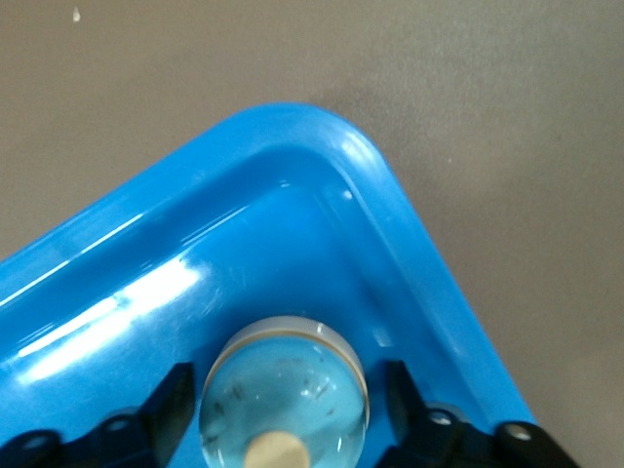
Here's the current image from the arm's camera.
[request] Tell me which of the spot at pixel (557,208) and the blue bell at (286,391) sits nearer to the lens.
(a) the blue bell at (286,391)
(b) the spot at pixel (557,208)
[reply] a
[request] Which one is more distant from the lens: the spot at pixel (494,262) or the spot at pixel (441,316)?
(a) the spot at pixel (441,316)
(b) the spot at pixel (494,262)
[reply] b
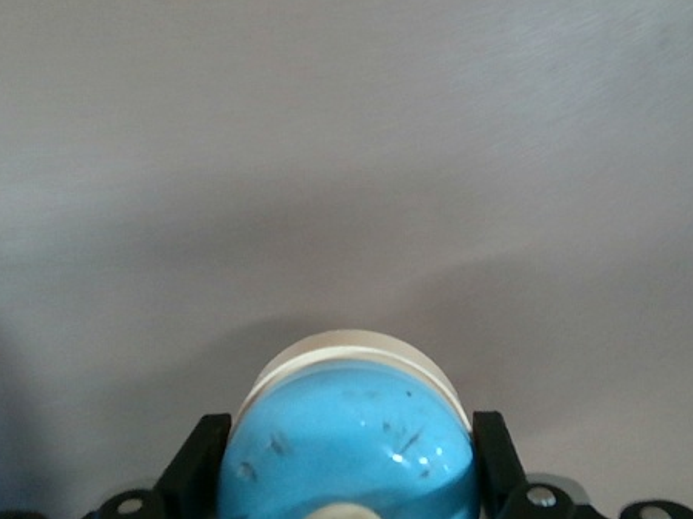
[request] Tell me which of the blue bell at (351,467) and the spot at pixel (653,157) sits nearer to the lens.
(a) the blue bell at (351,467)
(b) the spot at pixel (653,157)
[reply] a
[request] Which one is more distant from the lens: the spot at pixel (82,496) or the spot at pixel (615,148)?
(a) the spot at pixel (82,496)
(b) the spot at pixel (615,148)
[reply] a
